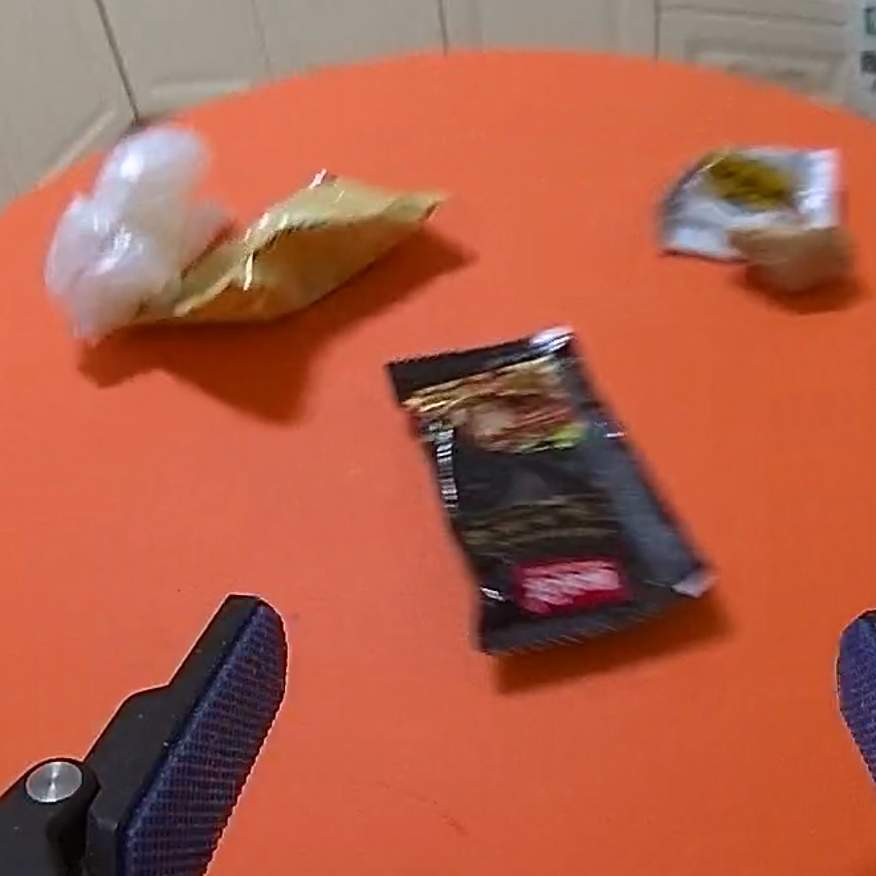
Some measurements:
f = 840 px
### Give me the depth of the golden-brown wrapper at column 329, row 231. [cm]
27.0

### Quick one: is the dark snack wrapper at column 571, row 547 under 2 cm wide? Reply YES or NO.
NO.

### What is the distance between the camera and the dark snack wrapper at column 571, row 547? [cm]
20.3

